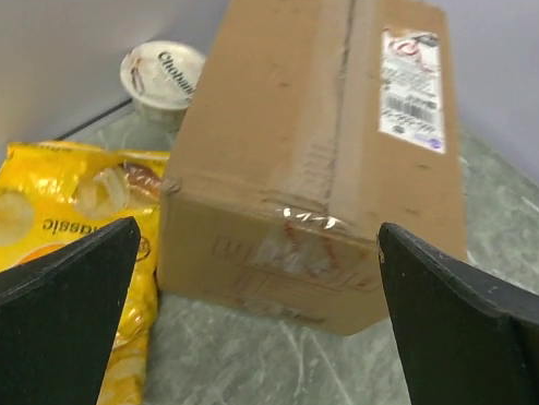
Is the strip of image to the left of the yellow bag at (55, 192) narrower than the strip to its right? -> yes
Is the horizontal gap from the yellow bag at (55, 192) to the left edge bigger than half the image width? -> no
